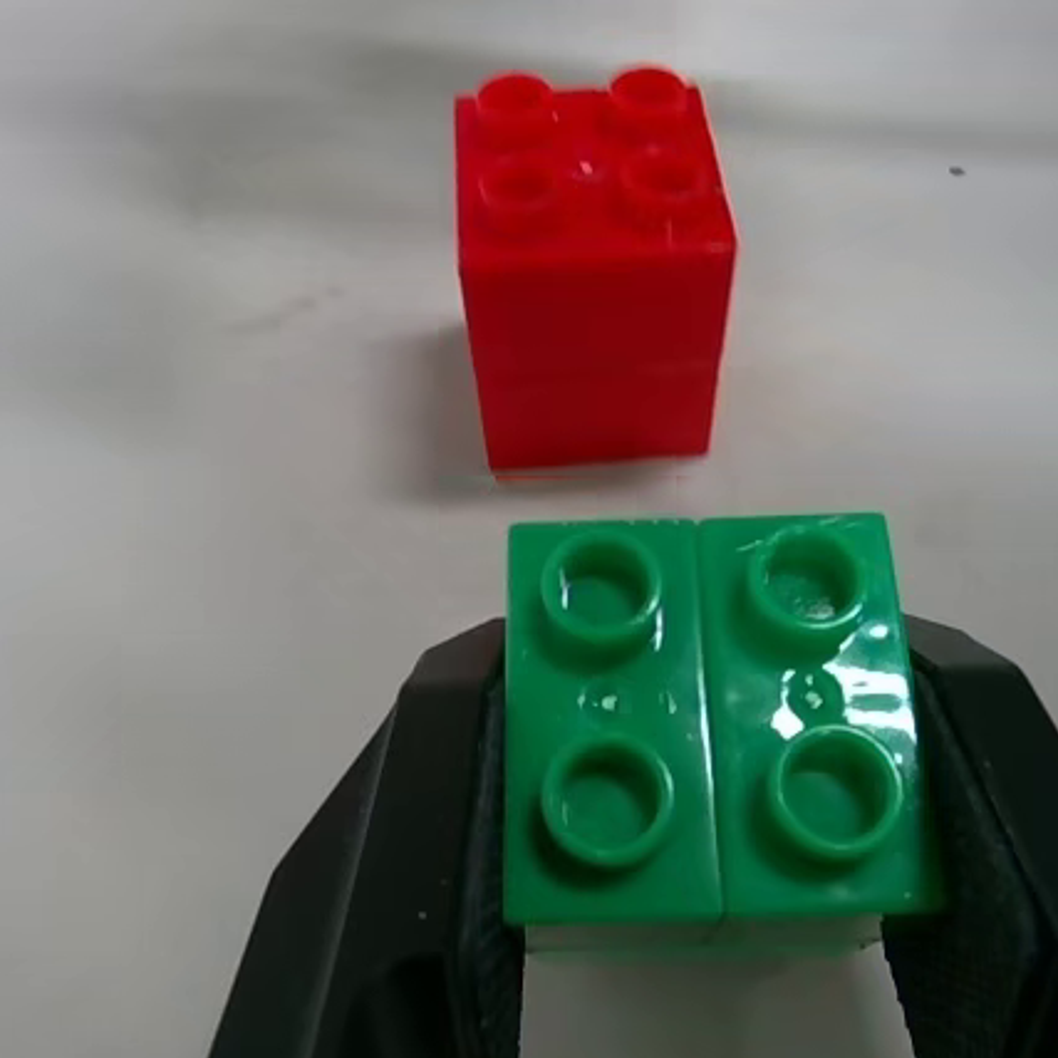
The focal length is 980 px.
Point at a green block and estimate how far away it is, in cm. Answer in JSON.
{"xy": [610, 843], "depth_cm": 7.1}
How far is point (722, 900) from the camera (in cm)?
7.0
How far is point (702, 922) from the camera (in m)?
0.071
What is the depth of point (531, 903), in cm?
7.1
